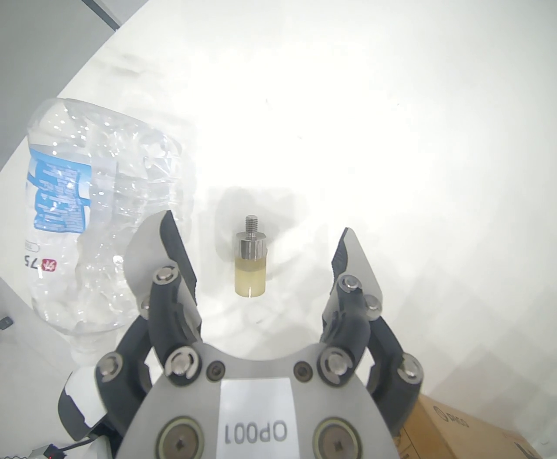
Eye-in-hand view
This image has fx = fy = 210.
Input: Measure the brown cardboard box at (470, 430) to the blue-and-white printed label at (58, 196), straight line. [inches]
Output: 16.9 inches
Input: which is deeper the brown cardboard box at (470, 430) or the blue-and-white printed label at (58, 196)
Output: the brown cardboard box
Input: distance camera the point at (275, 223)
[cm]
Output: 17.1 centimetres
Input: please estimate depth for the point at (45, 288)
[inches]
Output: 4.7 inches
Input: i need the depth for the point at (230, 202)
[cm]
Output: 16.6 centimetres
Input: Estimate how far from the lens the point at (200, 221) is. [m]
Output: 0.169 metres
